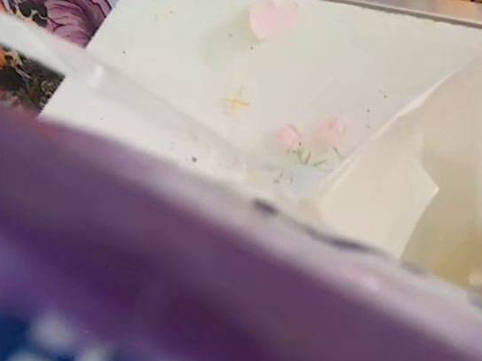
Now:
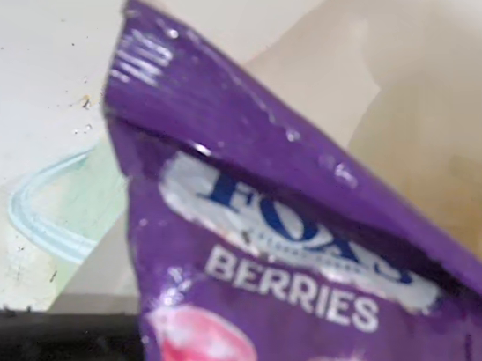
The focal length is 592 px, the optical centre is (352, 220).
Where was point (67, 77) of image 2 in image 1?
[156, 143]
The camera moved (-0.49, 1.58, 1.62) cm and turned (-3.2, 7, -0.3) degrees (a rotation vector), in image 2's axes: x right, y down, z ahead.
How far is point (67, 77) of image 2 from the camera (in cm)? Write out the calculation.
Match in image 1: (156, 143)
Lens distortion: small, but non-square pixels can throw off triangulation
Depth: about 48.8 cm
